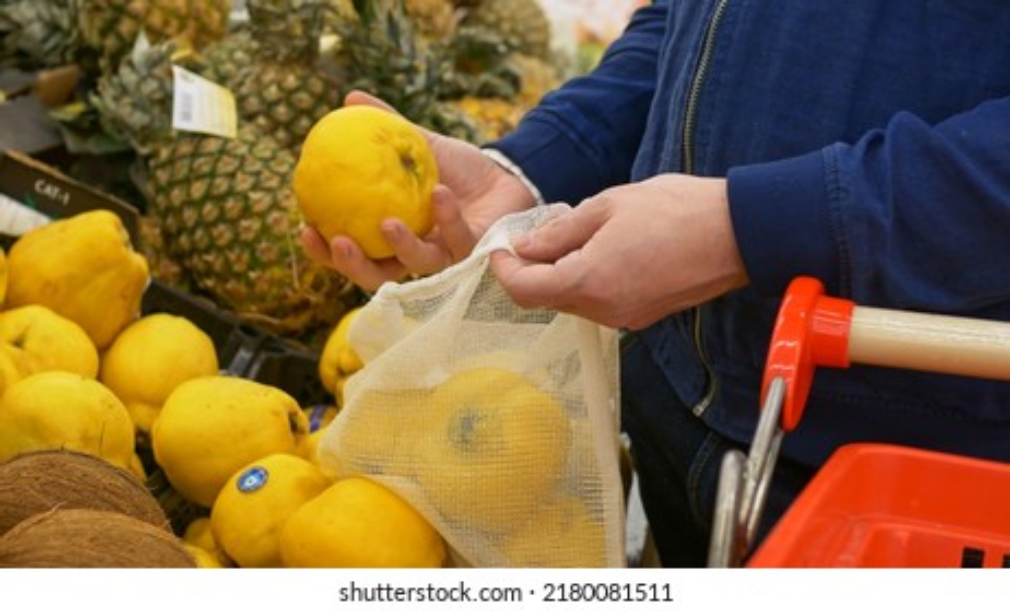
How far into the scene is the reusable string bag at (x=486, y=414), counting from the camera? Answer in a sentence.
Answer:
The reusable string bag at (x=486, y=414) sits about 1.176 meters away.
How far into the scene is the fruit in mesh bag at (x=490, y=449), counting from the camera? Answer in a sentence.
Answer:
The fruit in mesh bag at (x=490, y=449) sits about 1.174 meters away.
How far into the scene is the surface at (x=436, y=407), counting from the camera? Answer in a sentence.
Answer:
The surface at (x=436, y=407) sits about 1.191 meters away.
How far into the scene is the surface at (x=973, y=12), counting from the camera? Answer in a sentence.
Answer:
The surface at (x=973, y=12) sits about 1.115 meters away.
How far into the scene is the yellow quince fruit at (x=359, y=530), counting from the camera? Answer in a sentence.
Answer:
The yellow quince fruit at (x=359, y=530) sits about 1.187 meters away.
